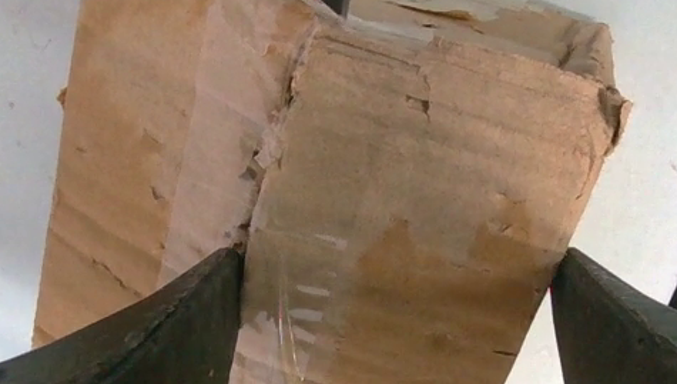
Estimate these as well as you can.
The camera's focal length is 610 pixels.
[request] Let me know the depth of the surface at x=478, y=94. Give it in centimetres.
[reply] 11.8 cm
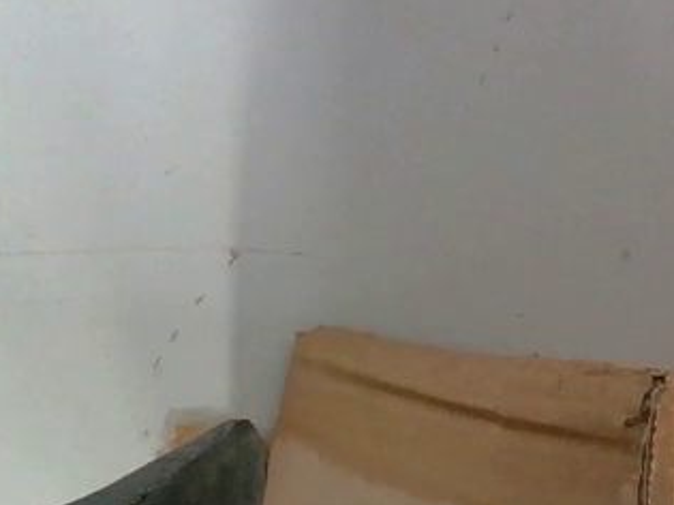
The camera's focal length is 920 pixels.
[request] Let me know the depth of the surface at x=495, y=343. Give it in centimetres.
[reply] 39.3 cm
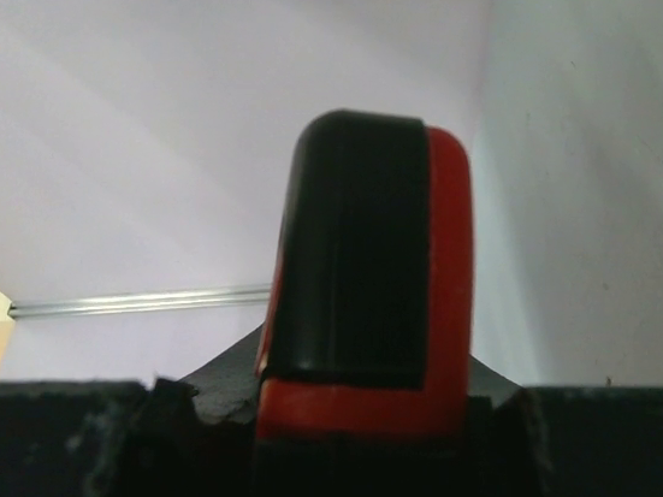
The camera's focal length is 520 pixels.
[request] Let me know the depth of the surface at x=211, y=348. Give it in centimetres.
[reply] 103.4 cm
